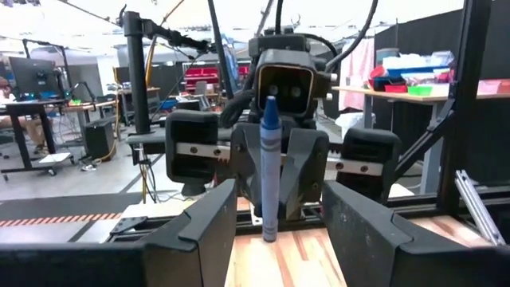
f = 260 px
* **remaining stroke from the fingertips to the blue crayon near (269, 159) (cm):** 0.6
